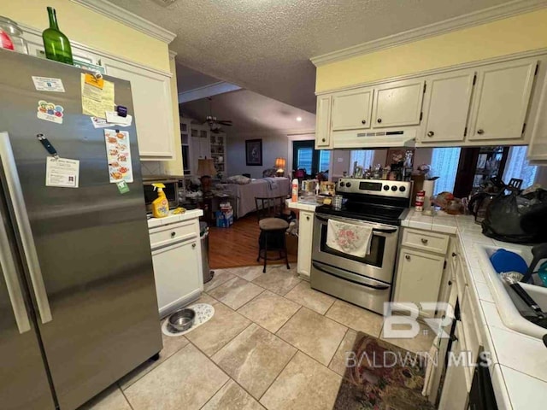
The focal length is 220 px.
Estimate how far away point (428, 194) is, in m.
2.04
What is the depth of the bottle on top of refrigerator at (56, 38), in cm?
108.7
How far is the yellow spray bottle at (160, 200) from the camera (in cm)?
176.7
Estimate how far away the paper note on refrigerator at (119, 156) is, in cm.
121.0
